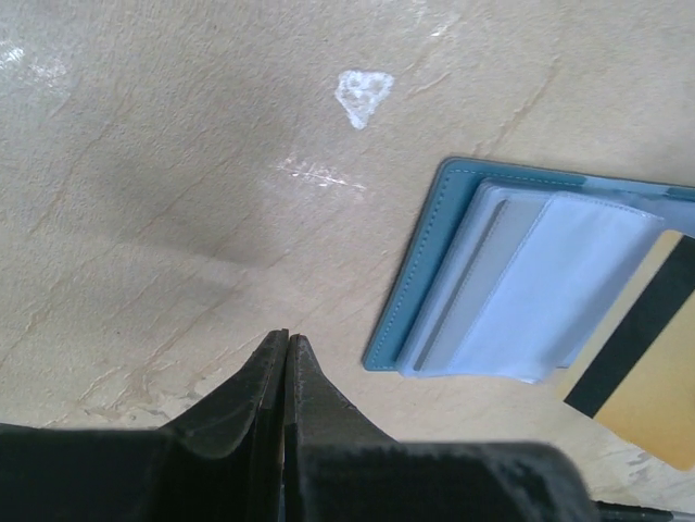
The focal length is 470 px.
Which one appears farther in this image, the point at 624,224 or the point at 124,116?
the point at 624,224

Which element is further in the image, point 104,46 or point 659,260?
point 659,260

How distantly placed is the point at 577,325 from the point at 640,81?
0.099 metres

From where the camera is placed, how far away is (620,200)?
177mm

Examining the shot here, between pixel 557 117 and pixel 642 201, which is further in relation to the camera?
pixel 642 201

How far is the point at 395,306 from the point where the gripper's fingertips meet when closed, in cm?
5.7

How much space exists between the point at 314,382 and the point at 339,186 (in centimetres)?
7.3

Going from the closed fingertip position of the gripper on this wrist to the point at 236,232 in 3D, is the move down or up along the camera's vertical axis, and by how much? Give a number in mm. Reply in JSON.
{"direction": "up", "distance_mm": 35}

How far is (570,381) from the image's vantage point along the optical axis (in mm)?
206

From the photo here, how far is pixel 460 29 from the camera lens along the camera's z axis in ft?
0.436

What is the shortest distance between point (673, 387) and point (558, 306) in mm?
48

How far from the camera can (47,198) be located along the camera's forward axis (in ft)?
0.419

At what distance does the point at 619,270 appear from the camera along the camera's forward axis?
19.2 centimetres

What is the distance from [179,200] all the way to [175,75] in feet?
0.122

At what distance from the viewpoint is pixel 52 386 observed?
17.2cm

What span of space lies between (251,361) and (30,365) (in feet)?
0.349

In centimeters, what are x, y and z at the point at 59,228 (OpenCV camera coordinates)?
(-8.7, -1.0, 13.4)

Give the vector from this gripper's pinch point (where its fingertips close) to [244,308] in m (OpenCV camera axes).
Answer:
(-0.020, -0.008, 0.027)

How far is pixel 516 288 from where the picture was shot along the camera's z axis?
18.6cm

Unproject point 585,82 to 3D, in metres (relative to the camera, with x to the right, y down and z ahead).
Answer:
(0.076, -0.057, 0.155)

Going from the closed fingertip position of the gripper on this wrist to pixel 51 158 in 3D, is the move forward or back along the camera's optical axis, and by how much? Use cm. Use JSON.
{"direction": "back", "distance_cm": 2.5}

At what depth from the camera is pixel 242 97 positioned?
0.127 meters

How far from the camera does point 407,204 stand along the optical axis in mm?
165

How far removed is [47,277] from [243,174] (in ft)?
0.238

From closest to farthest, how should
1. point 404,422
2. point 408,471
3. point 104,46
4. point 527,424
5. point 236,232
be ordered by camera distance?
1. point 408,471
2. point 104,46
3. point 236,232
4. point 404,422
5. point 527,424

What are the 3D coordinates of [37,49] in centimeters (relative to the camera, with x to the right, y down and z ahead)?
(-7.4, -5.1, 10.6)

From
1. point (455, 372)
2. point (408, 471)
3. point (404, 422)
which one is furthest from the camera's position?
point (404, 422)
